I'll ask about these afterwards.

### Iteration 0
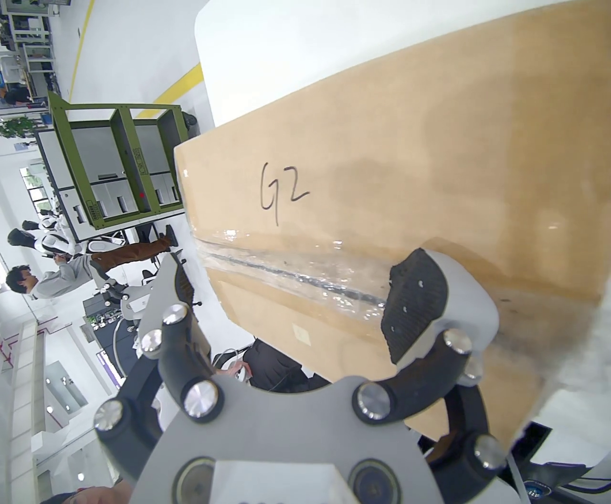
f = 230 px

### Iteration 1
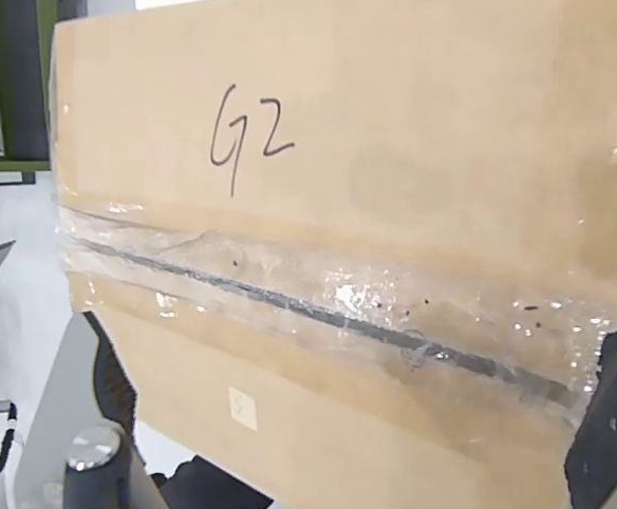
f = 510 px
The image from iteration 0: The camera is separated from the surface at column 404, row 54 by 0.089 m.
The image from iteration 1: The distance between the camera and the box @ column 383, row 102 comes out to 0.176 m.
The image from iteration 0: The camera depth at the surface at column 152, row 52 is 1.657 m.
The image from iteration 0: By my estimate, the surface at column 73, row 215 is 1.381 m from the camera.
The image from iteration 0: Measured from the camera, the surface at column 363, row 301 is 0.147 m away.
